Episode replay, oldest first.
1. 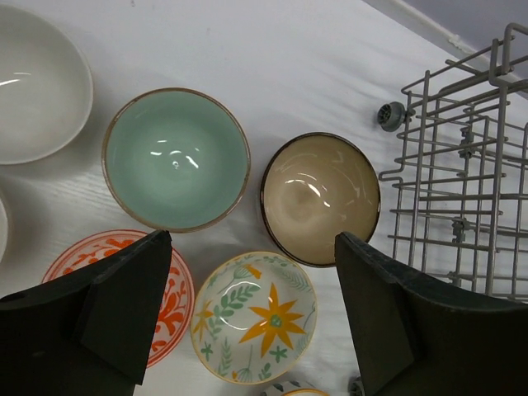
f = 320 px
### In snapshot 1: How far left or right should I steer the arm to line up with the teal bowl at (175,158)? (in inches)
3.2in to the left

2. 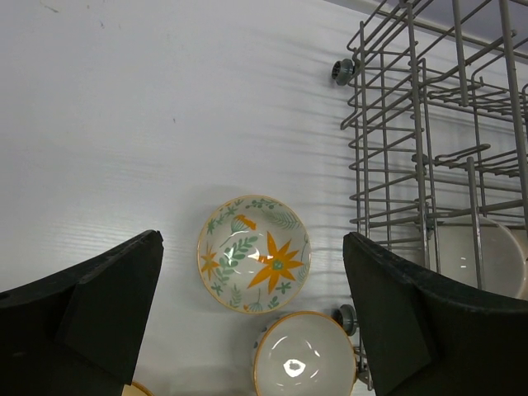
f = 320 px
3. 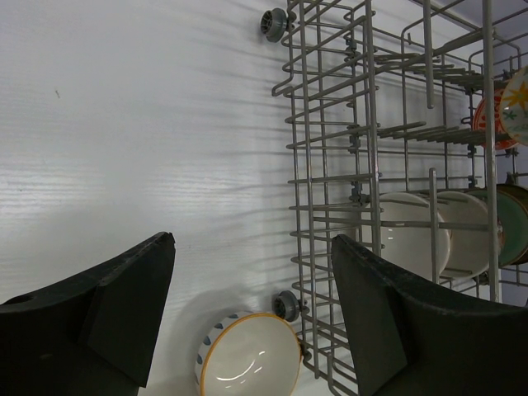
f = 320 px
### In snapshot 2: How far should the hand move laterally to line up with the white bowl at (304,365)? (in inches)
1.9in to the right

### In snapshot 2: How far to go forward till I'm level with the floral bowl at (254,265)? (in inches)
3.8in

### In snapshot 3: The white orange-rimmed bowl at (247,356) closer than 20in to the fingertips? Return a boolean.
true

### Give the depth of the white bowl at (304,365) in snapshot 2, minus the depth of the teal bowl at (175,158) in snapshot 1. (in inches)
2.1in

